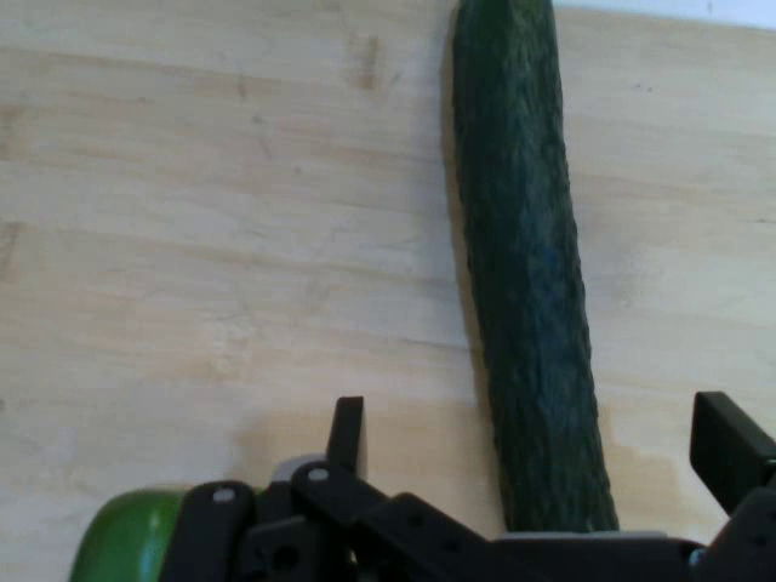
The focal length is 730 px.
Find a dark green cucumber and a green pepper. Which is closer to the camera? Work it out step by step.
Dark green cucumber: pixel (507, 100), depth ~ 25.7 cm
Green pepper: pixel (123, 548), depth ~ 21.0 cm
Comparison: 21.0 < 25.7
Closer: green pepper
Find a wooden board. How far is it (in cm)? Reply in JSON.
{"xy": [233, 251], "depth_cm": 28.6}
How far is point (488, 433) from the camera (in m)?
0.27
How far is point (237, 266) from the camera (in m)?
0.28
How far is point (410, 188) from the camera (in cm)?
28.8
